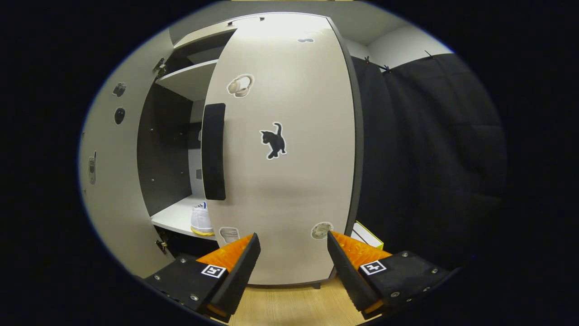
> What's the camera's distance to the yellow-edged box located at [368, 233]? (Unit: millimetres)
~335 millimetres
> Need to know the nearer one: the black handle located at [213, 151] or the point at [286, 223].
the black handle located at [213, 151]
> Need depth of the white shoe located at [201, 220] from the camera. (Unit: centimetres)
~22.2 centimetres
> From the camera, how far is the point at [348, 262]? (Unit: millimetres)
~75 millimetres
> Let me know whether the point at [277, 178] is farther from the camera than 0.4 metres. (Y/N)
N
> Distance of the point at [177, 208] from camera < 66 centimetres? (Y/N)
Y
